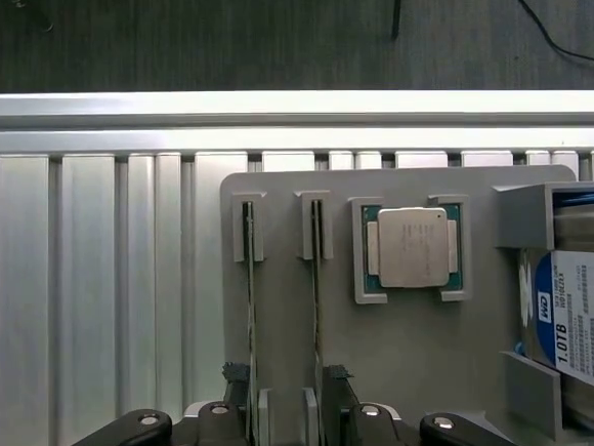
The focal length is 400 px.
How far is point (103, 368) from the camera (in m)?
0.24
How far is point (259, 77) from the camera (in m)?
1.08
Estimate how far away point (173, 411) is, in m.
0.24
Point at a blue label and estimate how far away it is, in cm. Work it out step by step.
Position in the image: (544, 306)
Edge pixels: (542, 259), (545, 354)
Span in pixels = sqrt((545 - 542)**2 + (354 - 259)**2) = 95 px
Real span ~ 4.9 cm
Depth = focal length * real span / span in pixels = 400 * 4.9 / 95 = 20.6 cm
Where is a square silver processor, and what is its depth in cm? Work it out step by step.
Position in the image: (414, 244)
Edge pixels: (413, 208), (413, 287)
Span in pixels = 287 - 208 = 79 px
Real span ~ 4.3 cm
Depth = focal length * real span / span in pixels = 400 * 4.3 / 79 = 21.8 cm
